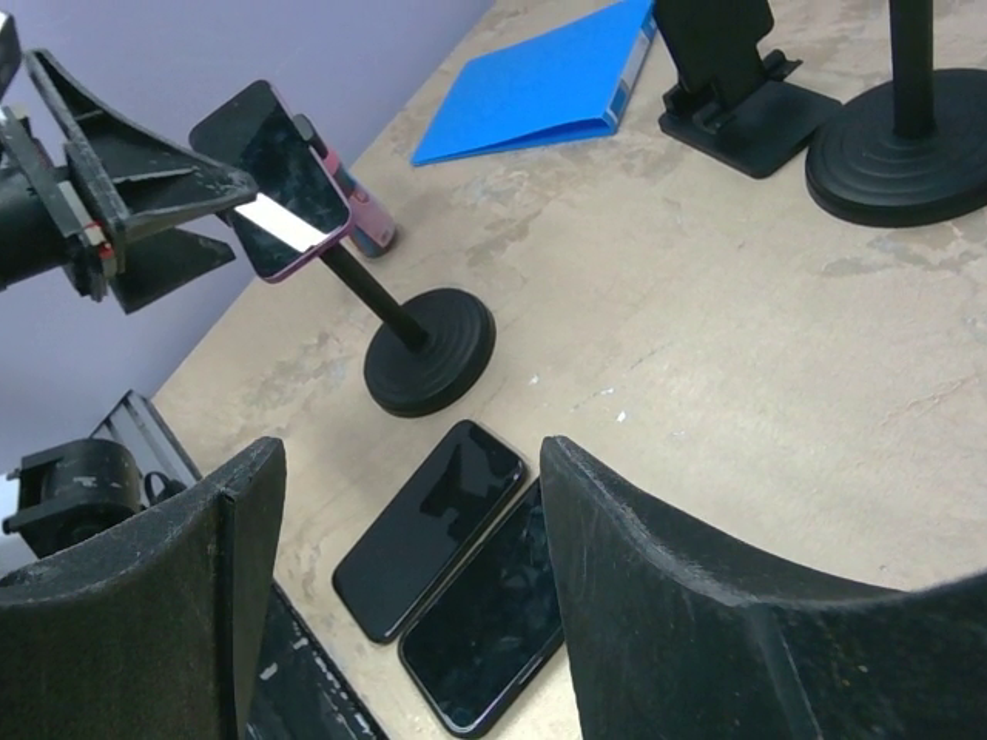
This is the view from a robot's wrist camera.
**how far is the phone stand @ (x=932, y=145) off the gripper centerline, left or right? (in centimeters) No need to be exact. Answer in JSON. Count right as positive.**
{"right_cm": 29}

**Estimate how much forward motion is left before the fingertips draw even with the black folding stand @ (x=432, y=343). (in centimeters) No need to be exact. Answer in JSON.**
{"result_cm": 26}

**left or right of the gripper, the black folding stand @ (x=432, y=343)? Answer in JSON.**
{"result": "right"}

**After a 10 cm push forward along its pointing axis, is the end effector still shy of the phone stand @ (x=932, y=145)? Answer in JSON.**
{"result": true}

